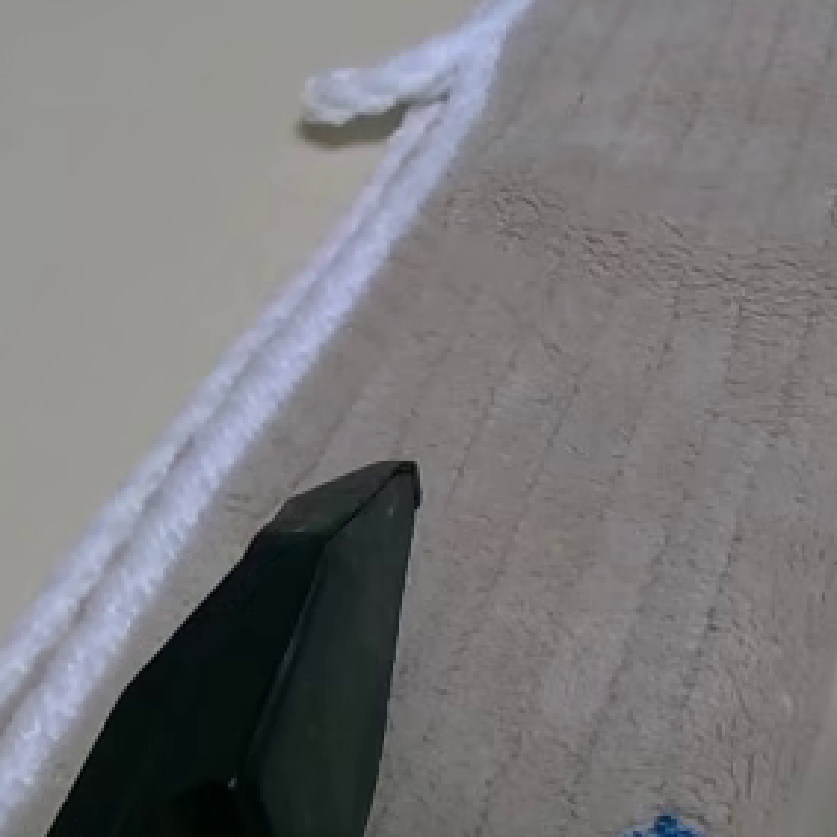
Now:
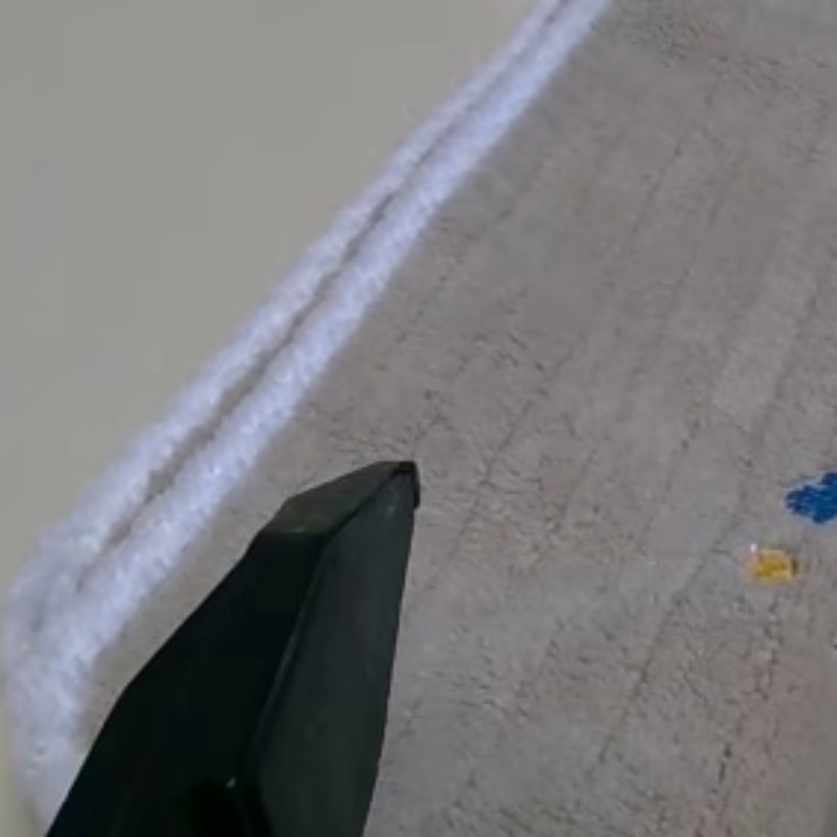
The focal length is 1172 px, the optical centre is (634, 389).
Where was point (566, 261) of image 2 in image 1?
hidden
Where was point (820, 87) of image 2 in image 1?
[675, 268]
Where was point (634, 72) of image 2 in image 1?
[467, 260]
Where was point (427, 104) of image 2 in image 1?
[234, 313]
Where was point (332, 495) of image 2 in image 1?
on the gripper
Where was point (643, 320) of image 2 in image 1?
[453, 599]
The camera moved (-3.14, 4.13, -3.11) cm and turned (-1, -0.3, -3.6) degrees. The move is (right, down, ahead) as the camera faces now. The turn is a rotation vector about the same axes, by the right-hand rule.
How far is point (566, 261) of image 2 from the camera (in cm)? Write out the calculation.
In image 1: hidden, so can't triangulate
Estimated depth ≈ 23.0 cm
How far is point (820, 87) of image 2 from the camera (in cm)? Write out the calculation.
In image 1: (675, 268)
Lens distortion: small
With the camera's turn undone = (675, 268) rotated by (1, 0.3, 3.6) degrees = (689, 250)
Disparity in y = 250 − 87 = 163 px
Pixels from centre = 250 − 389 = -139 px
Depth = (focal length × move down − pixels from centre × move ahead) / disparity = (1172 × 4.13 − (-139) × (-3.11)) / 163 = (4840.36 − 432.29) / 163 = 4408.07 / 163 = 27.0 cm
